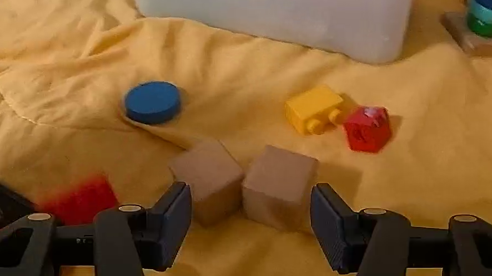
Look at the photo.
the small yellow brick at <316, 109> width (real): 35 millimeters
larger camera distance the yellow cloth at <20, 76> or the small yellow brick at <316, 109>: The yellow cloth
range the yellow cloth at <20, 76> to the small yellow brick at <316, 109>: 235 millimeters
